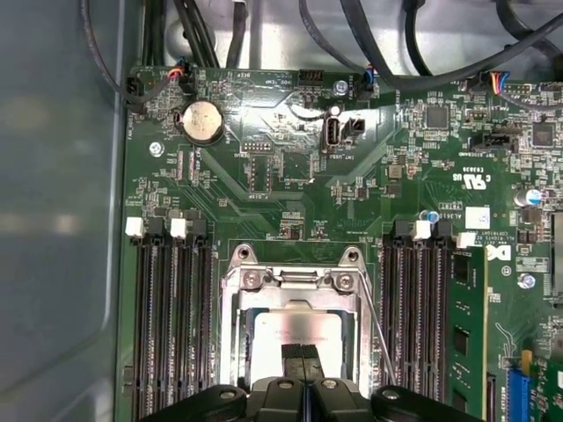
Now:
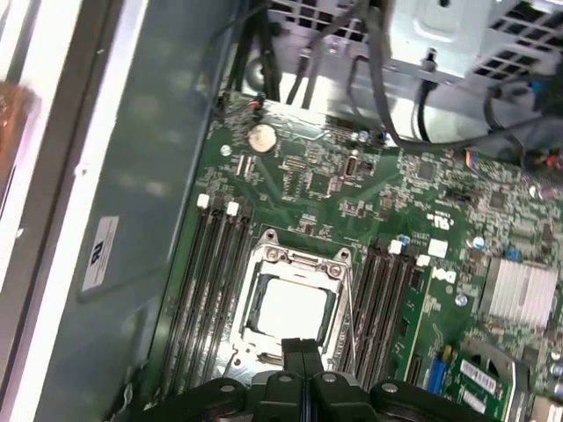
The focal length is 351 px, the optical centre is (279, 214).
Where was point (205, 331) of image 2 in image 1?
hidden
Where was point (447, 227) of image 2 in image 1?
[483, 186]
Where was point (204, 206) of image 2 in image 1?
[138, 233]
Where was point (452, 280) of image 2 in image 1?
[507, 257]
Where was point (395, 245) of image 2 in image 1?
[421, 227]
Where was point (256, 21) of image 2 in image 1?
out of view
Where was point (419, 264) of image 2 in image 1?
[460, 246]
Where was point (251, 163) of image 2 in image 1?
[195, 160]
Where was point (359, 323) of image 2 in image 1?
[394, 345]
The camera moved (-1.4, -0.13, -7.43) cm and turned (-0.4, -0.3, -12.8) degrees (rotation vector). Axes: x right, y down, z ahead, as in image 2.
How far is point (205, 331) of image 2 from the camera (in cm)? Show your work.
In image 1: hidden, so can't triangulate
Depth by eye ≈ 24.8 cm
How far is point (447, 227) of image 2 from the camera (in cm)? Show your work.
In image 1: (483, 186)
Lens distortion: small
Without the rotation = (483, 186) rotated by (0.4, 0.3, 12.8) degrees = (487, 230)
Parallax in x = 487 − 447 = 40 px
Pixels from centre = 487 − 279 = 208 px
Depth = (focal length × move right − pixels from centre × move ahead) / parallax = (351 × (-1.4) − 208 × (-7.43)) / 40 = (-491.4 − (-1545.44)) / 40 = 1054.04 / 40 = 26.4 cm
